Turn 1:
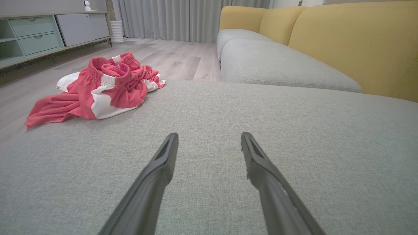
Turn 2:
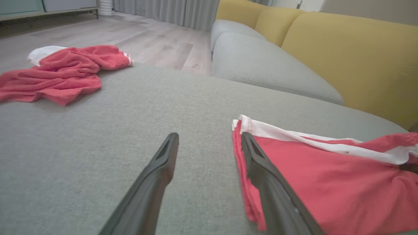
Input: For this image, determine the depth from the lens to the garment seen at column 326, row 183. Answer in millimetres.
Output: Roughly 191 millimeters.
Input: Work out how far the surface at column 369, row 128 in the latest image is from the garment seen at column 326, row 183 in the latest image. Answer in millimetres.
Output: They're about 326 millimeters apart.
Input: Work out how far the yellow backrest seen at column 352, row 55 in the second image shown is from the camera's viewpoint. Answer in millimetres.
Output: Close to 742 millimeters.
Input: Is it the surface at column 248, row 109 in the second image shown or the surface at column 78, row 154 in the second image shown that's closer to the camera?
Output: The surface at column 78, row 154 in the second image shown, by the look of it.
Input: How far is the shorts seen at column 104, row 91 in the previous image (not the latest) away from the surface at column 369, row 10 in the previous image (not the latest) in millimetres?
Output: Approximately 1134 millimeters.
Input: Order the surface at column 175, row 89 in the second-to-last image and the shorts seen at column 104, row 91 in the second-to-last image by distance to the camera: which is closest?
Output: It's the shorts seen at column 104, row 91 in the second-to-last image.
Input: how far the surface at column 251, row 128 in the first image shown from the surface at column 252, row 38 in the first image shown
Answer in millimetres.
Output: I'd say 1597 millimeters.
